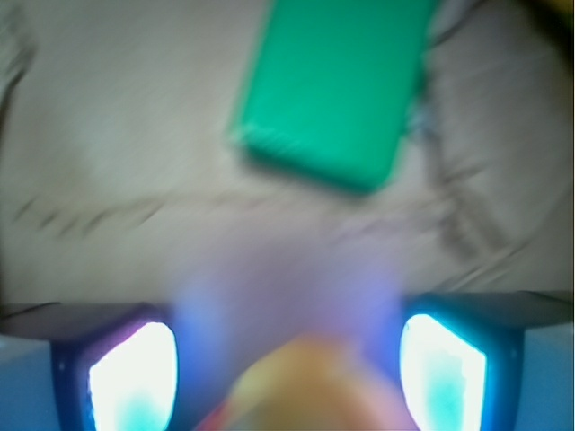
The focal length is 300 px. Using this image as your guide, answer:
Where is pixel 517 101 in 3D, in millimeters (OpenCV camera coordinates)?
(58, -28, 65)

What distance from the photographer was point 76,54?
6.2cm

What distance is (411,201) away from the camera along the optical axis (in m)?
0.06

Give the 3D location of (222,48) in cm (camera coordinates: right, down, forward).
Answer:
(-1.1, -3.8, 6.3)

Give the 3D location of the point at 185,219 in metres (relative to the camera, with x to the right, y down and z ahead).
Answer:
(-0.018, 0.000, 0.062)

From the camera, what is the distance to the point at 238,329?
0.204 feet

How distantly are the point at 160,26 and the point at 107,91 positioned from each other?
0.061 feet

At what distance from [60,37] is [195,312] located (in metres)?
0.07

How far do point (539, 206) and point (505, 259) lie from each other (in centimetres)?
1.6

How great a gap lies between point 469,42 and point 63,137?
0.314 feet

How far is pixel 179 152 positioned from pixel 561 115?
93mm

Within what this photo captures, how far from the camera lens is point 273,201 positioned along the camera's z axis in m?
0.06

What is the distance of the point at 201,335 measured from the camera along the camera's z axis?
0.06 m

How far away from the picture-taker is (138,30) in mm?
63

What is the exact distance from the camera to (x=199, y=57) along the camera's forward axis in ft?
0.21

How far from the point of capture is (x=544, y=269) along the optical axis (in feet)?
0.21

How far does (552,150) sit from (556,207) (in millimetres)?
14

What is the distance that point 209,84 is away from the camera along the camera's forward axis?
63mm
